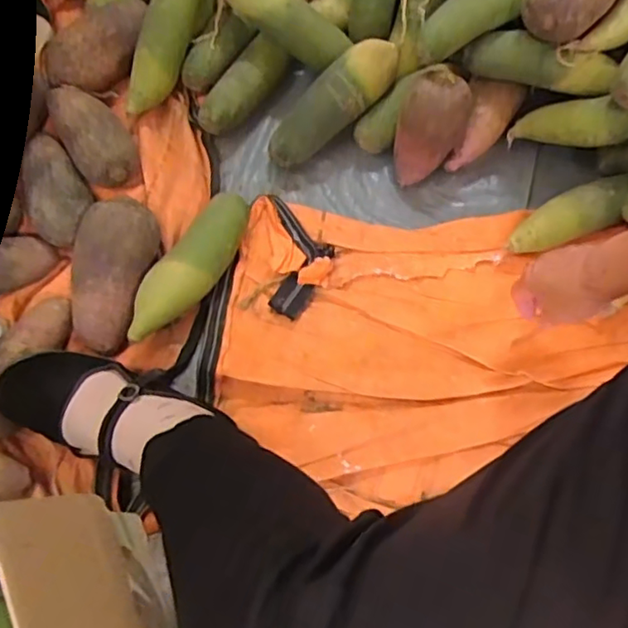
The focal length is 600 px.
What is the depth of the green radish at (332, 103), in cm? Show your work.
Endpoints: (270, 156), (396, 45)
Real span: about 19.5 cm
Span in the image = sqrt((396 - 270)^2 + (156 - 45)^2) = 168 px
Distance = focal length * real span / span in the image = 600 * 19.5 / 168 = 69.6 cm
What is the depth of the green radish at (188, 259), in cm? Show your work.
Endpoints: (247, 204), (128, 340)
Real span: about 19.8 cm
Span in the image = sqrt((247 - 128)^2 + (340 - 204)^2) = 181 px
Distance = focal length * real span / span in the image = 600 * 19.8 / 181 = 65.6 cm
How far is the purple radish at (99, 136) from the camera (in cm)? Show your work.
Endpoints: (64, 85), (125, 185)
Real span: about 13.7 cm
Span in the image = sqrt((125 - 64)^2 + (185 - 85)^2) = 117 px
Distance = focal length * real span / span in the image = 600 * 13.7 / 117 = 70.3 cm
